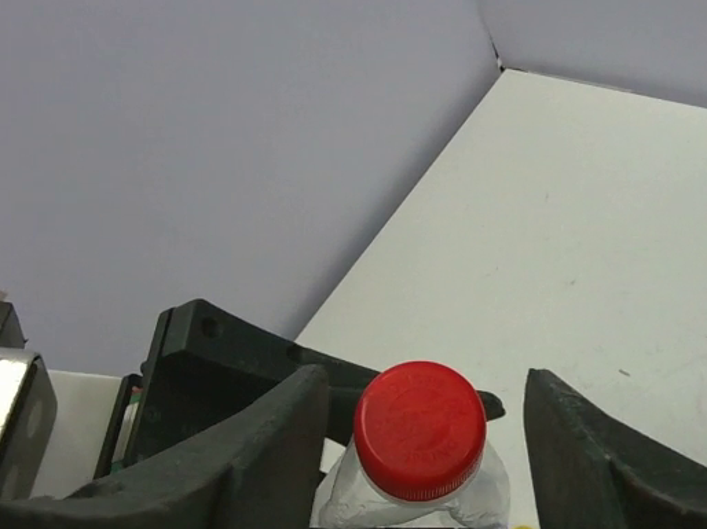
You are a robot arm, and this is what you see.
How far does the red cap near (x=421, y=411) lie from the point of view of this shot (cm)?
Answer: 14.1 cm
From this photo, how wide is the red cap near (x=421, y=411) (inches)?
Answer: 1.2 in
